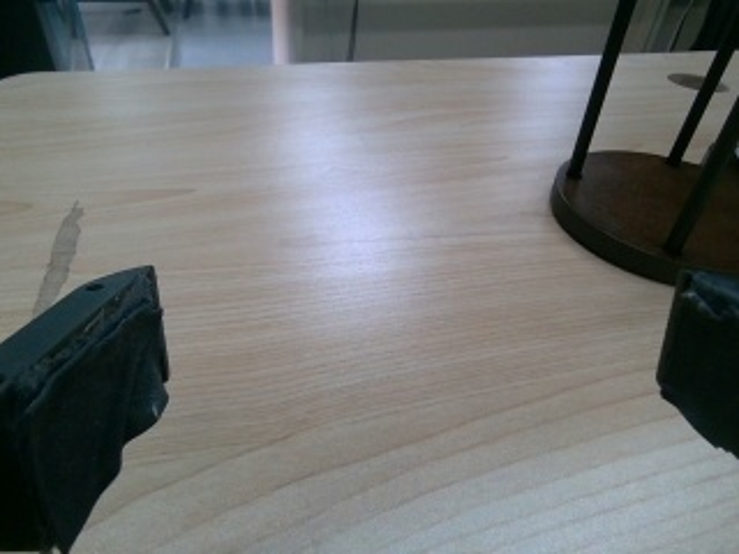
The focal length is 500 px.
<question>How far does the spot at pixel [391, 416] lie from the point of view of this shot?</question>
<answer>It's 150 millimetres away.</answer>
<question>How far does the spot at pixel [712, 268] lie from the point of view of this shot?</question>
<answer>It's 199 millimetres away.</answer>
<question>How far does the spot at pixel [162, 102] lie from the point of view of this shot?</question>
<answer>It's 328 millimetres away.</answer>
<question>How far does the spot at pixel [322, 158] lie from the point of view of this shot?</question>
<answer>It's 278 millimetres away.</answer>
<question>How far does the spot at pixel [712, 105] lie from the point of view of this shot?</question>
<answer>It's 387 millimetres away.</answer>
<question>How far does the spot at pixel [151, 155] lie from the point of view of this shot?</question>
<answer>It's 269 millimetres away.</answer>
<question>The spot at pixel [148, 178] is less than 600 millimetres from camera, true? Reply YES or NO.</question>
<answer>YES</answer>
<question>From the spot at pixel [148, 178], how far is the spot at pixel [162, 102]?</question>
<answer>Looks like 105 millimetres.</answer>
